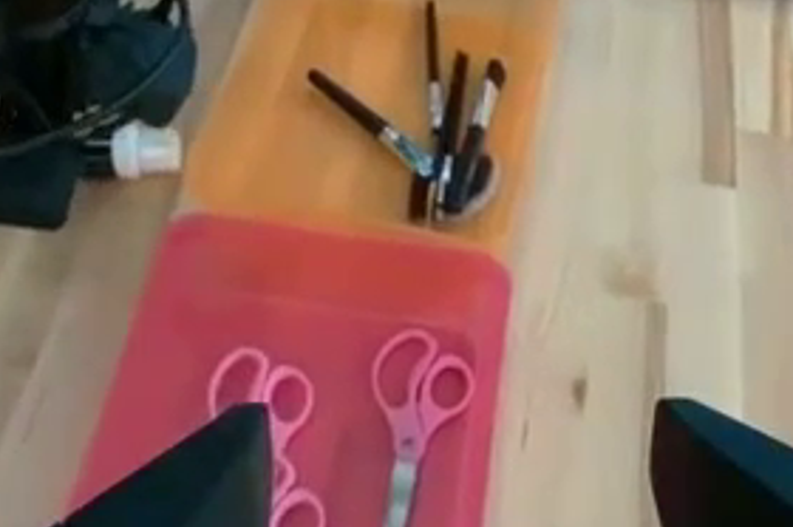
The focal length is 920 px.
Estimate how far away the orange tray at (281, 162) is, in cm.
61.3
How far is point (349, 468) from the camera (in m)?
0.490
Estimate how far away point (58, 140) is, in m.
0.496
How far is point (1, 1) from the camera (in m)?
0.426
